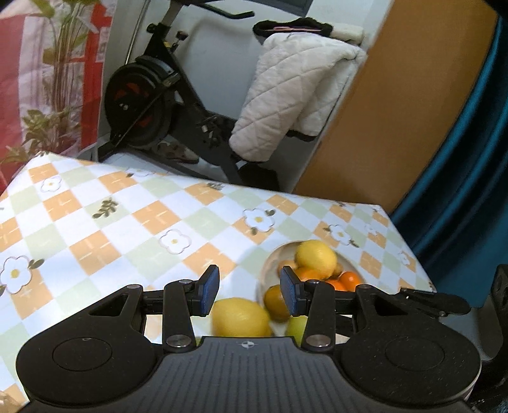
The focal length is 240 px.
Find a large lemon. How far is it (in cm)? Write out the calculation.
Location: (313, 254)
Edge pixels: (297, 246), (335, 268)
Apparent size = sqrt((335 - 297)^2 + (268 - 246)^2) = 44 px
Real size ≈ 6.4 cm
Depth = focal length * real size / apparent size = 240 * 6.4 / 44 = 34.9 cm
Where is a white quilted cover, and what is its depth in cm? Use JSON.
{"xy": [302, 75], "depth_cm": 61.2}
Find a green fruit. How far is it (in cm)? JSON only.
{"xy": [295, 328], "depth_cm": 24.0}
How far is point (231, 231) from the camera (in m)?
0.370
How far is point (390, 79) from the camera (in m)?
0.445
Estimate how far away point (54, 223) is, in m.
0.253
